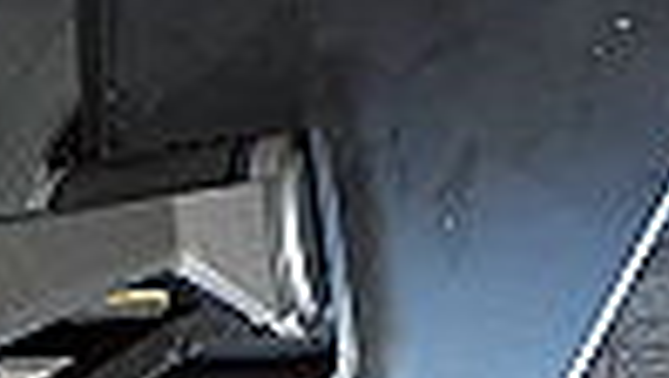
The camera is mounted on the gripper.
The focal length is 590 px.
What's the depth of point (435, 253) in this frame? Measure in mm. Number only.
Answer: 397
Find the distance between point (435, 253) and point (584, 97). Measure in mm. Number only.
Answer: 129
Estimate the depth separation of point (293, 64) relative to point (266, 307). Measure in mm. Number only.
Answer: 143
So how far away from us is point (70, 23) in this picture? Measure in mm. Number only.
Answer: 458
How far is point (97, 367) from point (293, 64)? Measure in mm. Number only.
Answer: 304
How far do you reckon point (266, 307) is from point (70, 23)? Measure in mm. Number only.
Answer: 310
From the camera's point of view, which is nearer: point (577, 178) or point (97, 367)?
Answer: point (97, 367)
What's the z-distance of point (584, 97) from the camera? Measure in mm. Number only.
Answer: 388
